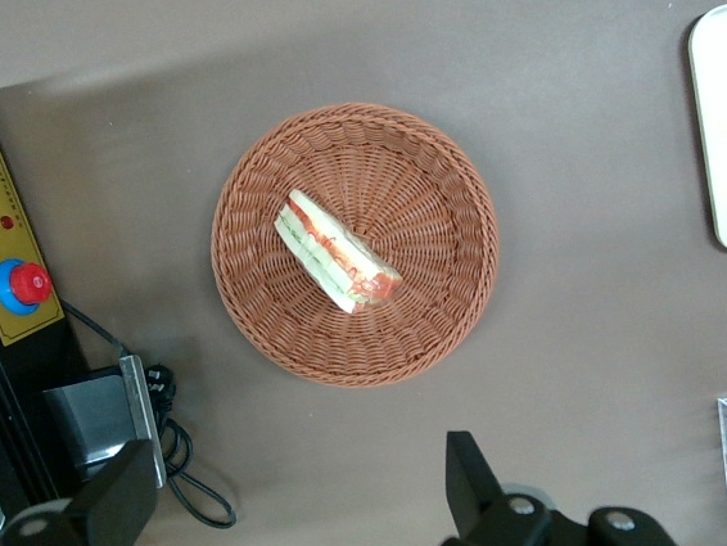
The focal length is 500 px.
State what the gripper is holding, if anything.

nothing

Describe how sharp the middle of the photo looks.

fairly sharp and in focus

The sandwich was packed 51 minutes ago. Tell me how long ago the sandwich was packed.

The sandwich was packed 51 minutes ago.

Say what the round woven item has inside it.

a wrapped sandwich

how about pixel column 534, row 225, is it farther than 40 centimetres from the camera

yes

